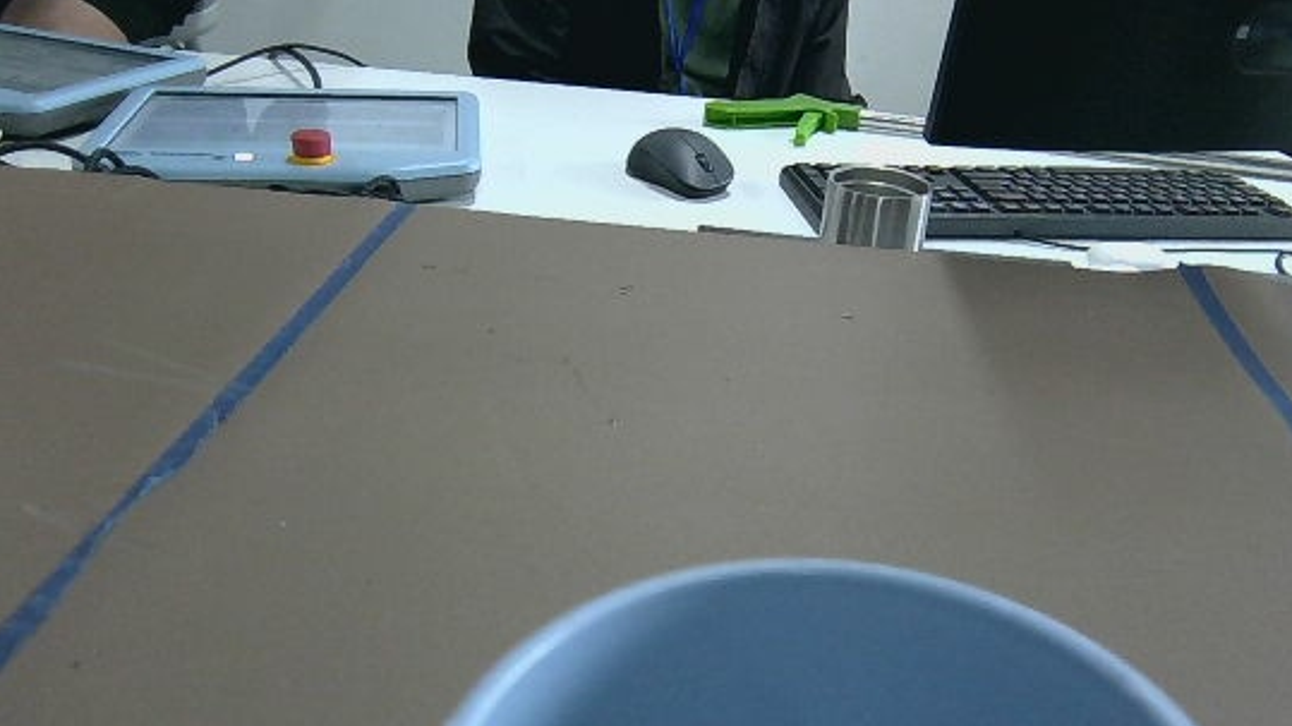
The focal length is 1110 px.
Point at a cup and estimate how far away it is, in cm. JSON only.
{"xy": [871, 204], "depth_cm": 59.0}
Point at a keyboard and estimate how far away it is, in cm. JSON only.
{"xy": [1048, 202], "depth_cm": 92.7}
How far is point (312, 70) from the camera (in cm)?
110.5
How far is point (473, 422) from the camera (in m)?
0.393
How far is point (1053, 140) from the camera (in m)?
0.629
